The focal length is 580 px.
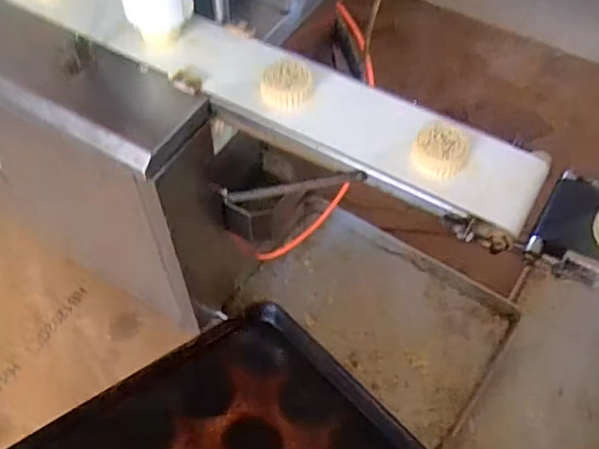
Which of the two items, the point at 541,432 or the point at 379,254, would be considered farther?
the point at 379,254

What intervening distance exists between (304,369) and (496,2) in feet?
6.779

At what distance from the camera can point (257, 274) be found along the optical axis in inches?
56.96

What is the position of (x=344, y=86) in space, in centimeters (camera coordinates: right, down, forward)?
(6.7, -20.9, 87.9)

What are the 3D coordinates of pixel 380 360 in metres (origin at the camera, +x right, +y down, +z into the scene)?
(0.178, 0.299, 1.283)

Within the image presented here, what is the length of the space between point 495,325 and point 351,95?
27.35 inches

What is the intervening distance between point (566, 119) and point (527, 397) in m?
1.038

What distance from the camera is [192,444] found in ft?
2.292

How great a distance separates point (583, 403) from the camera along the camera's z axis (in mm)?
1259

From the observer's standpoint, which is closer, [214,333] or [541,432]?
[214,333]

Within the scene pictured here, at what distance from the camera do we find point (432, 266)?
1401mm

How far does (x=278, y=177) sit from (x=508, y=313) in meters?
0.616

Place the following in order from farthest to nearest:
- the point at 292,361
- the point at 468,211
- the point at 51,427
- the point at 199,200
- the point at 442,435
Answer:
the point at 442,435, the point at 199,200, the point at 292,361, the point at 468,211, the point at 51,427

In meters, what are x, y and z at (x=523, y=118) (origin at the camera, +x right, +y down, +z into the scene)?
(0.660, -0.311, 1.712)

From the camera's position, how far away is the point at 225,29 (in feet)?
2.964

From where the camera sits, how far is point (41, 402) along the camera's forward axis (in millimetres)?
1267

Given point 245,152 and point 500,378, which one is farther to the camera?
point 500,378

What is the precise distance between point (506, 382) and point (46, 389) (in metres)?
1.003

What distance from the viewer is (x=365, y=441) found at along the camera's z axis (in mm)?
730

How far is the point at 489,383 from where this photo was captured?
4.095ft

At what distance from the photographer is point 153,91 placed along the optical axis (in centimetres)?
89.0

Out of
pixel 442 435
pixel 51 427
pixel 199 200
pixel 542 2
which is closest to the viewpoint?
pixel 51 427

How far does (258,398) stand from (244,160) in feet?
1.513
